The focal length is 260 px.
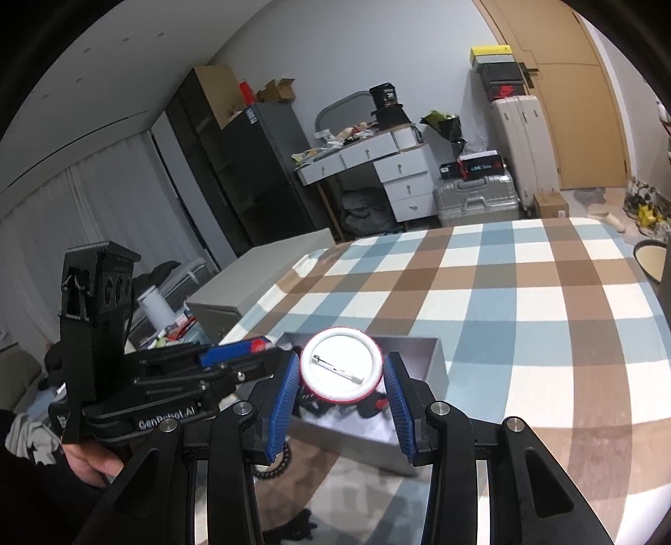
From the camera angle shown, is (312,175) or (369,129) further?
(312,175)

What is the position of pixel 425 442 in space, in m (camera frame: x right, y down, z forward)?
(0.025, 0.046, 0.066)

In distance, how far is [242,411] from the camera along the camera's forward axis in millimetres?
74

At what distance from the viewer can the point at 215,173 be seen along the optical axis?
226.9cm

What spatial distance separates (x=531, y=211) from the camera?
1.19 m

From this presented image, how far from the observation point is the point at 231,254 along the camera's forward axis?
9.503 ft

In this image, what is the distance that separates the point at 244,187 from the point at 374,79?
154.1cm

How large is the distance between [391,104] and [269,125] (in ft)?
3.25

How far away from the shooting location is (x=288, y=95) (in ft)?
5.92

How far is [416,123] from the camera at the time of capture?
1.59m

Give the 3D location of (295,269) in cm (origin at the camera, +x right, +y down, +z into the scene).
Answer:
(-11.3, -5.2, 60.6)

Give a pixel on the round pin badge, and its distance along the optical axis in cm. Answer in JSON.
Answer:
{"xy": [342, 365], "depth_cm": 12.3}

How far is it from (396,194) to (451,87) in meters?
0.99

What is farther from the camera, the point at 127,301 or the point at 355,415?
the point at 355,415

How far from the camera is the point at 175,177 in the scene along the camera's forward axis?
2.50 meters

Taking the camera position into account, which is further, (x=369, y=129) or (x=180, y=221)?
(x=180, y=221)

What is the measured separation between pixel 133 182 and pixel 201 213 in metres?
1.17

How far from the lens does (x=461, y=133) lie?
1.43 m
